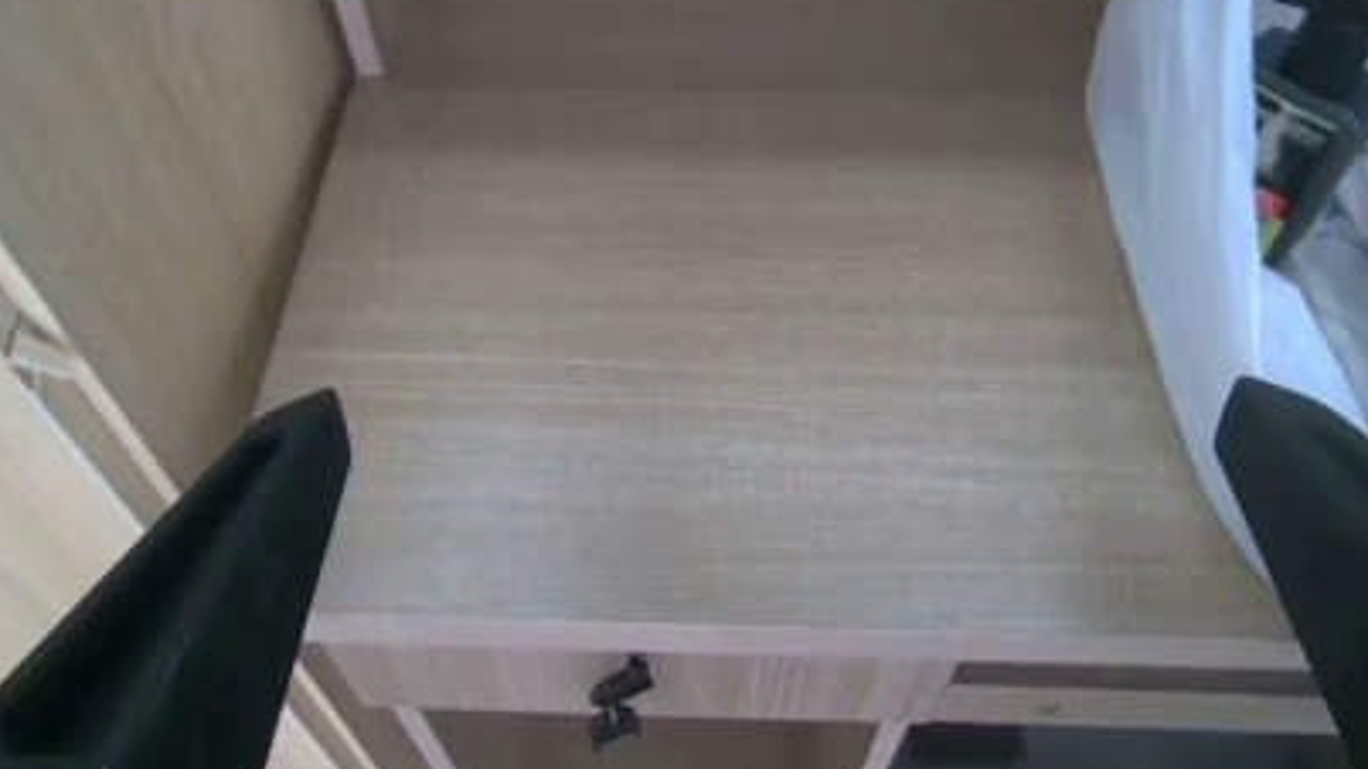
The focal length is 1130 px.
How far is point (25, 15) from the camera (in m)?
0.354
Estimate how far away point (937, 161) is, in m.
0.569
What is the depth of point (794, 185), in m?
0.559
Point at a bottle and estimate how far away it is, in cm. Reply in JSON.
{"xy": [1322, 96], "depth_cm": 45.8}
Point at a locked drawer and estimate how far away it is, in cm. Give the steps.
Pixel: (450, 678)
Edges: (344, 675), (939, 693)
Apparent size = √((939 - 344)² + (693 - 675)²) = 595 px
True size ≈ 28.0 cm
Depth = focal length × true size / apparent size = 1130 × 28.0 / 595 = 53.2 cm
